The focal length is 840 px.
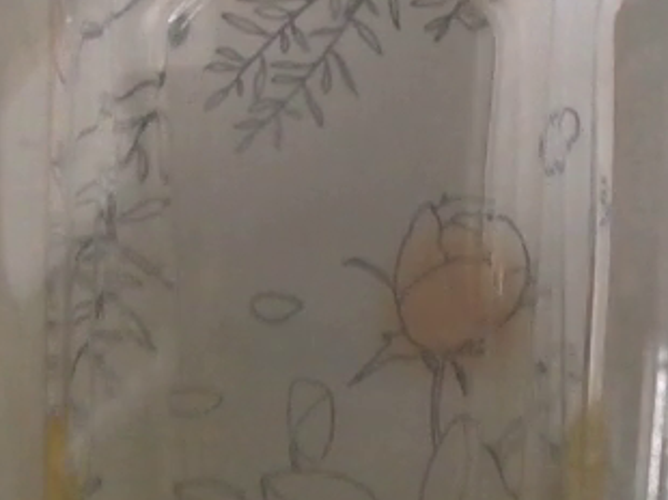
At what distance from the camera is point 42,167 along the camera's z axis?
0.340 feet

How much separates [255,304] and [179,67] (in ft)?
0.101

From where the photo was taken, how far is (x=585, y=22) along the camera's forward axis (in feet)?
0.331

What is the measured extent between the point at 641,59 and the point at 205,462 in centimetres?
7.3

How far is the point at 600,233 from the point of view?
4.06 inches

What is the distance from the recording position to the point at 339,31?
10.2 cm

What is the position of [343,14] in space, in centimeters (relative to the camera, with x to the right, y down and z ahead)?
(0.1, -2.9, 10.1)

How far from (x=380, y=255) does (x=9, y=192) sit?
47 millimetres

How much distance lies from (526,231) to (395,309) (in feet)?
0.061

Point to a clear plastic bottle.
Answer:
[332,171]

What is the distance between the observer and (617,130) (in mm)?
102

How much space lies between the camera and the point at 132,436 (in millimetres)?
106

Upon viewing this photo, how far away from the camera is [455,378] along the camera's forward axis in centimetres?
10.5

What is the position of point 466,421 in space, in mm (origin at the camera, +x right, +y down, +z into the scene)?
(16, 20, 106)

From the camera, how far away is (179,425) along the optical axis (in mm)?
106
